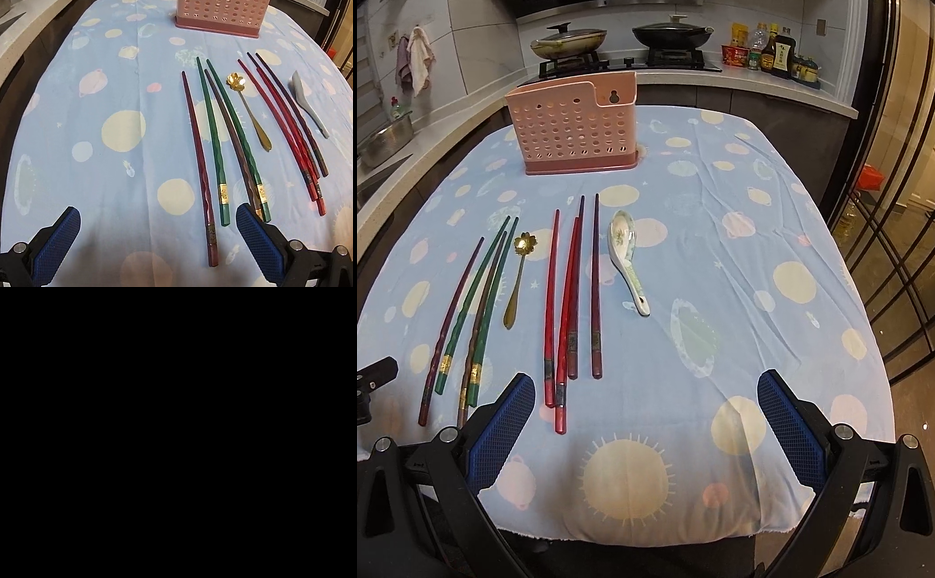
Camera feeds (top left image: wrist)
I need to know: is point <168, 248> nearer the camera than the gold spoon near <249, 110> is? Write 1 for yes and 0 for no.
1
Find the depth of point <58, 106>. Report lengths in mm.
217 mm
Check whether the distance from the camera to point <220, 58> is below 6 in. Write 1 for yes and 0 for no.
0
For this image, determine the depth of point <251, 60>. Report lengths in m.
0.295 m
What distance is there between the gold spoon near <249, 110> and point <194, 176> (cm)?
12.0 cm
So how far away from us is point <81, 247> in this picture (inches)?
5.5 in
